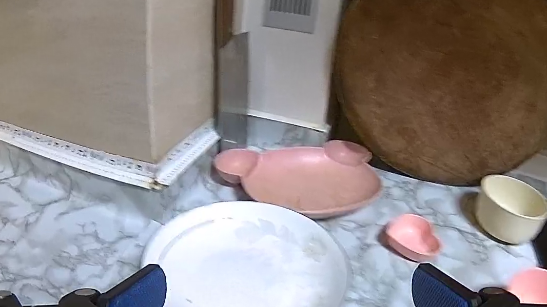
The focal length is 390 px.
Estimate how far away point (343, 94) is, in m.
0.549
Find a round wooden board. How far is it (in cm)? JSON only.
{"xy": [453, 64], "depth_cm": 49.0}
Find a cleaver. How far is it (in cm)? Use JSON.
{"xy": [232, 85], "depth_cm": 53.3}
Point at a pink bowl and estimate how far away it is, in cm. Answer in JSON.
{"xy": [532, 285], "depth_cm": 35.5}
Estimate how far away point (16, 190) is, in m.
0.457
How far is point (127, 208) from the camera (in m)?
0.445
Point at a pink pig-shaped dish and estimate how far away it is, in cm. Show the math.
Position in the image: (304, 180)
Edge pixels: (241, 187), (377, 175)
Apparent size = √((377 − 241)² + (187 − 175)²) = 137 px
Real size ≈ 19.4 cm
Distance from the camera = focal length × real size ÷ apparent size = 390 × 19.4 ÷ 137 = 55.2 cm
